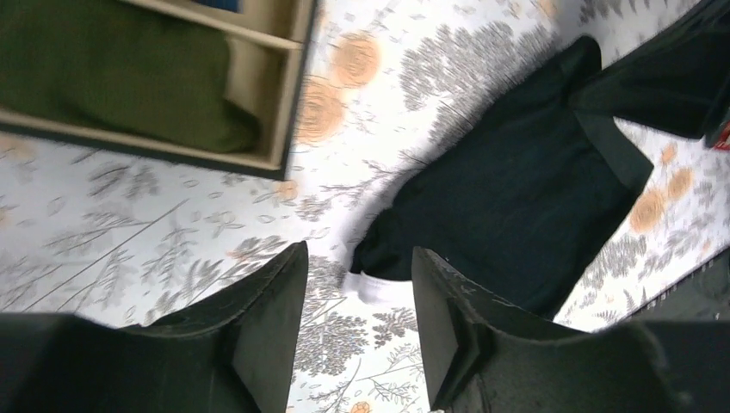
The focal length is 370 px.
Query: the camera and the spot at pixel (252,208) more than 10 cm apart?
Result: Yes.
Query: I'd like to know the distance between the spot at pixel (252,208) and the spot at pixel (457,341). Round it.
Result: Around 18 cm.
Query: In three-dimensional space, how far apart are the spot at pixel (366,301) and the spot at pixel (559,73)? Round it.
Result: Around 21 cm.
